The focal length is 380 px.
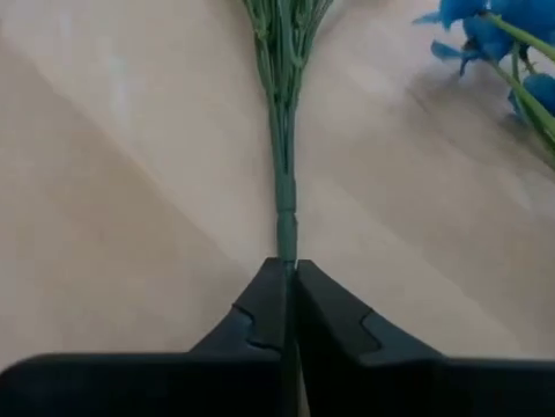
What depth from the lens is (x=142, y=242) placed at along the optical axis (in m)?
0.108

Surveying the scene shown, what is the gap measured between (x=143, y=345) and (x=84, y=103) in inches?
3.39

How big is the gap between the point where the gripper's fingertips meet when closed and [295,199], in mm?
25

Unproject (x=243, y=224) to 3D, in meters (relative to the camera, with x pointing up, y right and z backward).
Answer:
(-0.005, -0.011, -0.117)

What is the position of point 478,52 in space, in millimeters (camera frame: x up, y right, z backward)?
(63, 82, -156)

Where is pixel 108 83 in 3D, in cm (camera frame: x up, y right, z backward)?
(4.6, -6.2, -13.4)

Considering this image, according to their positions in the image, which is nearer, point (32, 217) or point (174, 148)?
point (32, 217)

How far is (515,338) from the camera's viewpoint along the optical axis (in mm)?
117

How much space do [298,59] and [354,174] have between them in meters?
0.049

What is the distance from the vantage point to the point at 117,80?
135mm

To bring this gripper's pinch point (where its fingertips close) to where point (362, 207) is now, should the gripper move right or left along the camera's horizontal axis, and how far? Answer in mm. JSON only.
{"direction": "right", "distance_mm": 24}

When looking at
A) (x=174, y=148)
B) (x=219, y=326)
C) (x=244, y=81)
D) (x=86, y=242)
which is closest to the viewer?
(x=219, y=326)

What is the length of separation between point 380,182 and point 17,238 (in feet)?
0.383

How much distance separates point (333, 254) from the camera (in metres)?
0.118

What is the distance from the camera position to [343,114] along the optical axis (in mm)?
146

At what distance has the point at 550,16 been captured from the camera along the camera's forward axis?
145 mm

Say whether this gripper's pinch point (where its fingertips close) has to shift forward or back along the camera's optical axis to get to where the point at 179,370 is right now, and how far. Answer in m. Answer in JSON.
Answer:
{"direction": "back", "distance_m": 0.076}

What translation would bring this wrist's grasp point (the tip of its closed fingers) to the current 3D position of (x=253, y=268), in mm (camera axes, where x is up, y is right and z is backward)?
(1, -12, -2)

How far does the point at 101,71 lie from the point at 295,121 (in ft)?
0.246

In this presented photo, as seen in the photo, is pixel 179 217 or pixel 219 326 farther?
pixel 179 217

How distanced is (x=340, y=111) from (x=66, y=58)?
0.106 m

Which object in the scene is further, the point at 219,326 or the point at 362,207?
the point at 362,207

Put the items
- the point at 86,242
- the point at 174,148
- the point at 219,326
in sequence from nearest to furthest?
the point at 219,326
the point at 86,242
the point at 174,148

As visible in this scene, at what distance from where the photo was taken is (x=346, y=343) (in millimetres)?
62

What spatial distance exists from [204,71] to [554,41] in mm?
136

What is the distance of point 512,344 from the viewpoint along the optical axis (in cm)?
11.6

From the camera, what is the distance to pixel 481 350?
113 millimetres
